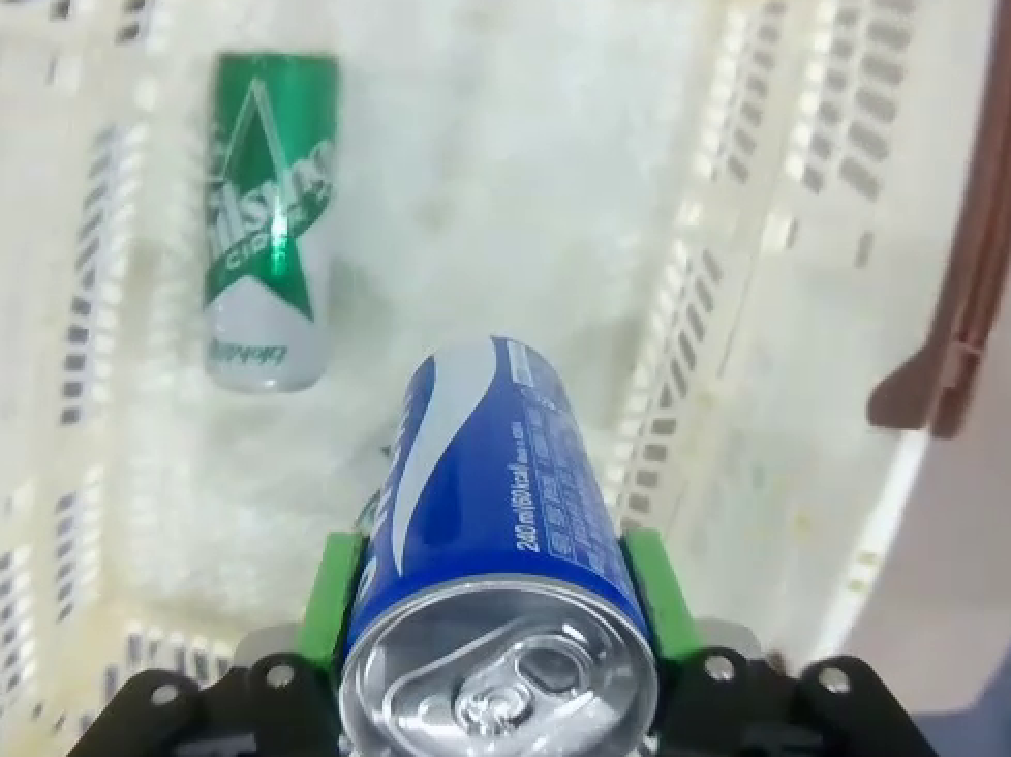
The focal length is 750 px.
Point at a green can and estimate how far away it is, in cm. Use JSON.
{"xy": [273, 98], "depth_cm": 25.6}
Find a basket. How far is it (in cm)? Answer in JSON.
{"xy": [687, 125], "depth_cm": 31.3}
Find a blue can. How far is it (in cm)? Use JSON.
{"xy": [499, 683], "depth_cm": 11.1}
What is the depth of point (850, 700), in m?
0.089
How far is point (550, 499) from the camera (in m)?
0.130
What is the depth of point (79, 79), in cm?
21.0
